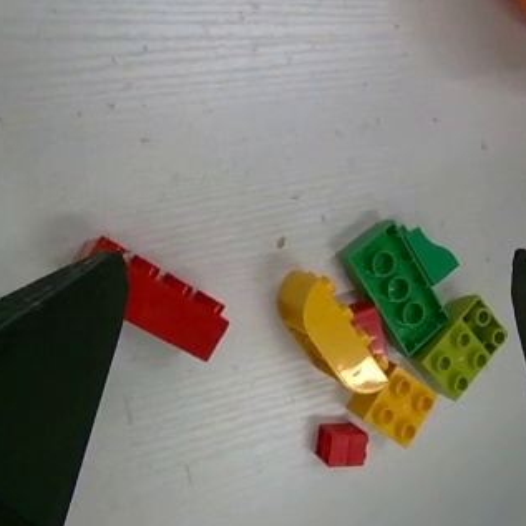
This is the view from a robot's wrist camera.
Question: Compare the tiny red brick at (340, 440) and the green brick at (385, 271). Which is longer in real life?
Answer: the green brick

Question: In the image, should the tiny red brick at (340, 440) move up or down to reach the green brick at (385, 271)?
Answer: up

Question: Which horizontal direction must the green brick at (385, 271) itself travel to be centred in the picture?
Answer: left

